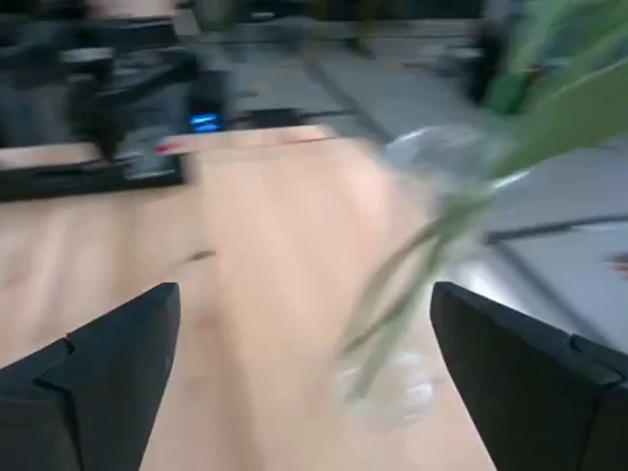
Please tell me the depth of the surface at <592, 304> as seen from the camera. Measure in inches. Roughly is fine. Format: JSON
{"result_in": 67}
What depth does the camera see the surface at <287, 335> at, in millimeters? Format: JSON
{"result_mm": 270}
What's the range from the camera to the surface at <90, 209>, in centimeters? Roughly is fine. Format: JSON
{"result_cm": 58}
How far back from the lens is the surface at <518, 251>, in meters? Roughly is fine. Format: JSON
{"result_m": 1.93}
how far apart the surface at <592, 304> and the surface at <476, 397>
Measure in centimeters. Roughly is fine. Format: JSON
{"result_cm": 192}
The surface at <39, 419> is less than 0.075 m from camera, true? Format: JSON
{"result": true}
